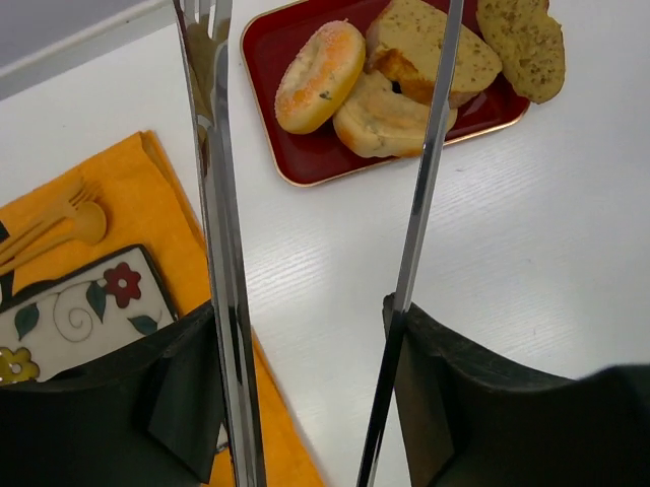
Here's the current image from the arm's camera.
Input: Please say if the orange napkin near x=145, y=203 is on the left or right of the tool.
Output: left
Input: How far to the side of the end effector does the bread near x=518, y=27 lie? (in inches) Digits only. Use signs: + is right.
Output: +6.3
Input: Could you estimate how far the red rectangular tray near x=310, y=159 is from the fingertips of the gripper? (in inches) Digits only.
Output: 9.5
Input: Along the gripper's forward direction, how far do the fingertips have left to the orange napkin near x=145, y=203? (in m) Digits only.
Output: 0.191
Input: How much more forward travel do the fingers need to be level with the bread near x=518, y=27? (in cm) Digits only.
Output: 25.4
